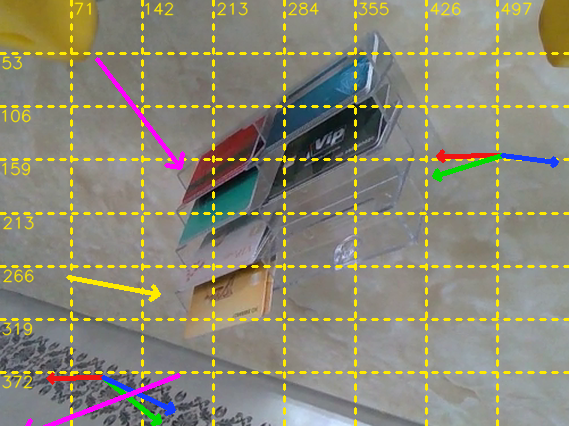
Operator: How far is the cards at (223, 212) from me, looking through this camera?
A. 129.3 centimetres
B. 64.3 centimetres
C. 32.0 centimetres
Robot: C
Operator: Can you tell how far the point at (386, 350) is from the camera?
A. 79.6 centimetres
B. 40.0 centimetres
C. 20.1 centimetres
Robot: B
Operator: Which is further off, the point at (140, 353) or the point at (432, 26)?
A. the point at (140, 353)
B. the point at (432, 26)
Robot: A
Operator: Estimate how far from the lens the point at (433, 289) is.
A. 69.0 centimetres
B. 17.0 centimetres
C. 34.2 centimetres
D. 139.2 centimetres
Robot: C
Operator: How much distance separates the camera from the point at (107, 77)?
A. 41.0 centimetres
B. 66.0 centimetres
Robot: A
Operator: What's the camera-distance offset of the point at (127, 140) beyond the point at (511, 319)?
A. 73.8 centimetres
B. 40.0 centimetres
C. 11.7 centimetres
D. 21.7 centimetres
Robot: C
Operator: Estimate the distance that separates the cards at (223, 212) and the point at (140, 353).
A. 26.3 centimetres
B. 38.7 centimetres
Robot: B
